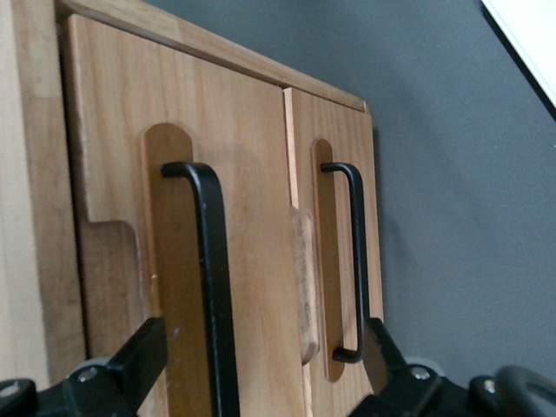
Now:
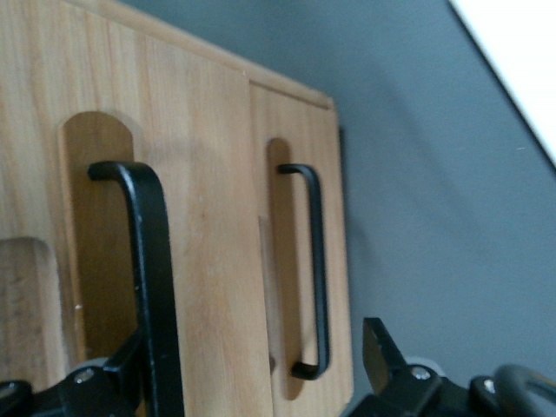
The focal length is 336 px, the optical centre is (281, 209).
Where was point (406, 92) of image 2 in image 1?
[437, 94]
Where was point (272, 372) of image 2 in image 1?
[315, 353]
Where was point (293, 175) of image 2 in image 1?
[334, 173]
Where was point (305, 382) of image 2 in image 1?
[345, 366]
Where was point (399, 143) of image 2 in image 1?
[431, 143]
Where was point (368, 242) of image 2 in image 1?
[401, 239]
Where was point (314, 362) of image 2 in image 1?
[353, 348]
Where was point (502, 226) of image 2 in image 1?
[536, 221]
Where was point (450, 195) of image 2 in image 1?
[482, 191]
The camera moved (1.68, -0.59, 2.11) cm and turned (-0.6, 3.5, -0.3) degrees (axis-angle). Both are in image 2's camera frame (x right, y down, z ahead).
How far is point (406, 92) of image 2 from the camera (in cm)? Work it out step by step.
Match in image 1: (437, 94)
Lens distortion: small
Without the rotation = (437, 94) rotated by (0.6, -3.5, 0.3) degrees = (414, 94)
Shift in x = 414 − 406 = 8 px, too small to triangulate
Depth ≈ 32.3 cm
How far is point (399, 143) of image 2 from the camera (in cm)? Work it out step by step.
Match in image 1: (431, 143)
Lens distortion: small
Without the rotation = (431, 143) rotated by (0.6, -3.5, 0.3) degrees = (408, 142)
Shift in x = 408 − 399 = 9 px, too small to triangulate
Depth ≈ 33.1 cm
